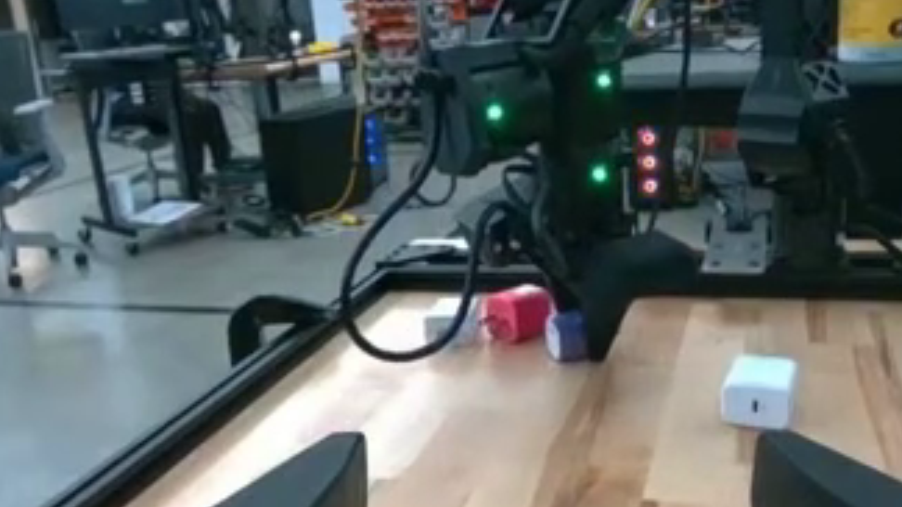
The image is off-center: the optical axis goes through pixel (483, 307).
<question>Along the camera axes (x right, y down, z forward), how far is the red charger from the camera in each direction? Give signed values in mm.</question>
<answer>24, 3, 678</answer>
